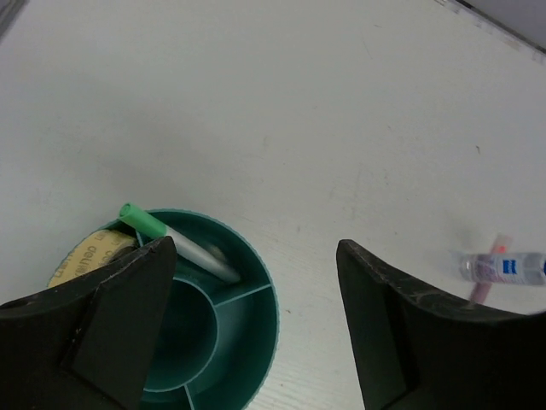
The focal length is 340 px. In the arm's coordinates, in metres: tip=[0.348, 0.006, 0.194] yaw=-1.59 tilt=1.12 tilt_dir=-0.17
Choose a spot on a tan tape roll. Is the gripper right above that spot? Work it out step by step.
Tan tape roll: pixel (105, 245)
Where the gripper would land: (218, 260)
Gap right in the picture ≈ -0.071 m
Gap up in the picture ≈ 0.005 m
Picture right, in the arm's axes = (cos(yaw), sin(yaw)) = (cos(-1.59), sin(-1.59)) = (-0.019, -1.000)
Picture up, in the arm's axes = (-sin(yaw), cos(yaw)) = (1.000, -0.019)
Move = gap right × picture right + gap up × picture up = -0.071 × (-0.019, -1.000) + 0.005 × (1.000, -0.019) = (0.006, 0.071) m
Target = tip + move = (0.348, 0.006) + (0.006, 0.071) = (0.354, 0.077) m
Length of the move = √(0.006² + 0.071²) = 0.071 m
Lined up (within 0.02 m)? 0.071 ≥ 0.02, so no
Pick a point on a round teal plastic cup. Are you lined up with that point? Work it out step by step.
Round teal plastic cup: pixel (217, 341)
Where the gripper would land: (218, 260)
Gap right in the picture ≈ -0.007 m
Gap up in the picture ≈ -0.049 m
Picture right, in the arm's axes = (cos(yaw), sin(yaw)) = (cos(-1.59), sin(-1.59)) = (-0.019, -1.000)
Picture up, in the arm's axes = (-sin(yaw), cos(yaw)) = (1.000, -0.019)
Move = gap right × picture right + gap up × picture up = -0.007 × (-0.019, -1.000) + (-0.049) × (1.000, -0.019) = (-0.049, 0.008) m
Target = tip + move = (0.348, 0.006) + (-0.049, 0.008) = (0.299, 0.014) m
Length of the move = √((-0.049)² + 0.008²) = 0.050 m
Lined up (within 0.02 m)? 0.050 ≥ 0.02, so no
